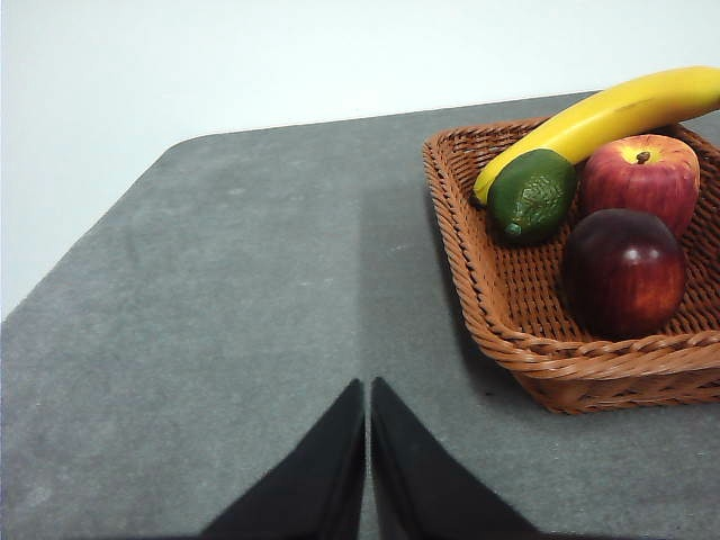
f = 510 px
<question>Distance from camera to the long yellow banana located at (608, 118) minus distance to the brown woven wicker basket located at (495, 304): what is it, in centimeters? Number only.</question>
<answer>13.6</answer>
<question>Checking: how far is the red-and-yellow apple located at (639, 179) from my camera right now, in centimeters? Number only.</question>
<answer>30.4</answer>
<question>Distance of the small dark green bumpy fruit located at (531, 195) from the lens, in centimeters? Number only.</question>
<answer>33.7</answer>
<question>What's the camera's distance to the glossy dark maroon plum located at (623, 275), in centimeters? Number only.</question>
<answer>25.4</answer>
